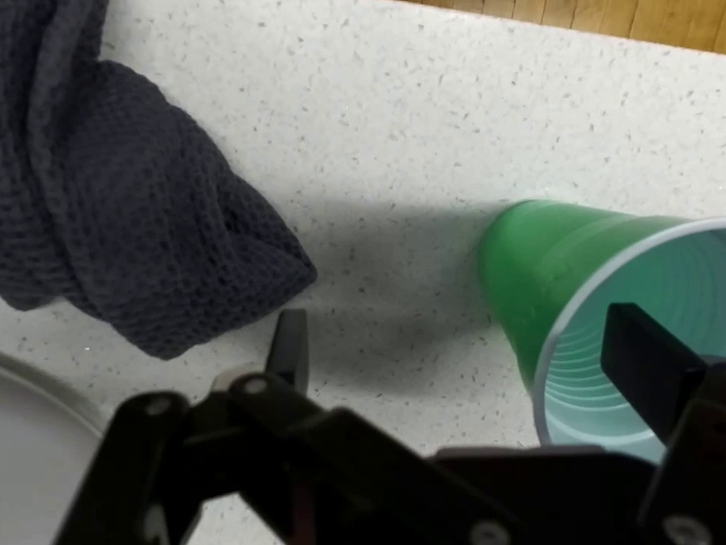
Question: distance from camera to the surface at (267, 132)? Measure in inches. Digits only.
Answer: 9.3

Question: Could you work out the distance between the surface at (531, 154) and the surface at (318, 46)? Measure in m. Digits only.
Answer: 0.105

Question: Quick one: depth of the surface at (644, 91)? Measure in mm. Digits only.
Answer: 246

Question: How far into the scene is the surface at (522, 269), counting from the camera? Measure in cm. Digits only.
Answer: 19.1

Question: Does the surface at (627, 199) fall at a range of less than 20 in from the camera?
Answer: Yes

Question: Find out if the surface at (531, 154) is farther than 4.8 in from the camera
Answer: Yes

